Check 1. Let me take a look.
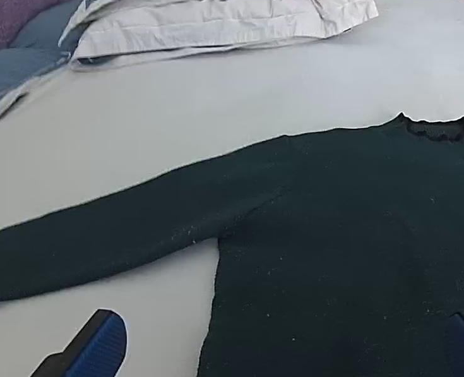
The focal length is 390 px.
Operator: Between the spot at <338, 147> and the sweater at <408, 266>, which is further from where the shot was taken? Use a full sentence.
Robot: Comparing the spot at <338, 147> and the sweater at <408, 266>, the more distant object is the spot at <338, 147>.
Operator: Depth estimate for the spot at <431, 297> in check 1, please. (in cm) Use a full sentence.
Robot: In camera coordinates, the spot at <431, 297> in check 1 has a depth of 27.9 cm.
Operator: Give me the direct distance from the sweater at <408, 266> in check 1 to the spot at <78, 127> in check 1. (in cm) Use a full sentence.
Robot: The sweater at <408, 266> in check 1 and the spot at <78, 127> in check 1 are 58.8 cm apart.
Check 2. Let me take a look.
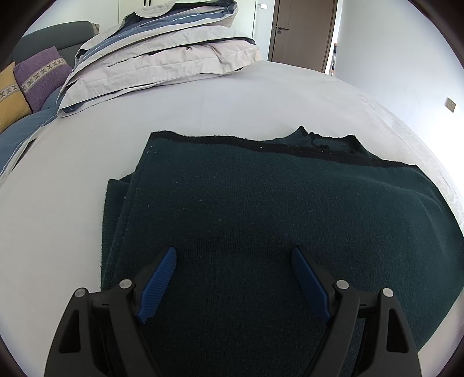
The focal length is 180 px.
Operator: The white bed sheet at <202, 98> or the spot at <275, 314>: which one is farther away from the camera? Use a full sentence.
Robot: Between the white bed sheet at <202, 98> and the spot at <275, 314>, the greater distance from the camera belongs to the white bed sheet at <202, 98>.
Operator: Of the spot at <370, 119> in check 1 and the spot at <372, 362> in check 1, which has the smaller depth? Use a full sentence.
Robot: Of the spot at <370, 119> in check 1 and the spot at <372, 362> in check 1, the camera is closer to the spot at <372, 362> in check 1.
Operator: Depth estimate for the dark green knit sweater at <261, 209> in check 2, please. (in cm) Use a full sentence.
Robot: Looking through the camera, the dark green knit sweater at <261, 209> in check 2 is about 12.9 cm away.
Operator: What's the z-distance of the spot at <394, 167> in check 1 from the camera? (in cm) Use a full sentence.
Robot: Relative to the camera, the spot at <394, 167> in check 1 sits at a depth of 41.0 cm.
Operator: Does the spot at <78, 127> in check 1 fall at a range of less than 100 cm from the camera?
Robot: Yes
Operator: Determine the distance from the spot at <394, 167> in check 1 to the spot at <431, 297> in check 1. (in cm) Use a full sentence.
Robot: The spot at <394, 167> in check 1 and the spot at <431, 297> in check 1 sit about 17.6 cm from each other.
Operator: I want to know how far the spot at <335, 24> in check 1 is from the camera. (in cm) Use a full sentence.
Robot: The spot at <335, 24> in check 1 is at a depth of 77.5 cm.
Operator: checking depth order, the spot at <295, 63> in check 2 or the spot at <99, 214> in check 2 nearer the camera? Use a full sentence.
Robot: When the spot at <295, 63> in check 2 and the spot at <99, 214> in check 2 are compared by distance to the camera, the closer is the spot at <99, 214> in check 2.
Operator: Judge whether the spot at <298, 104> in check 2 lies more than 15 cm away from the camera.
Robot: Yes
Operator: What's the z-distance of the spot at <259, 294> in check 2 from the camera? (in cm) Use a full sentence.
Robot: The spot at <259, 294> in check 2 appears at a camera distance of 9.7 cm.
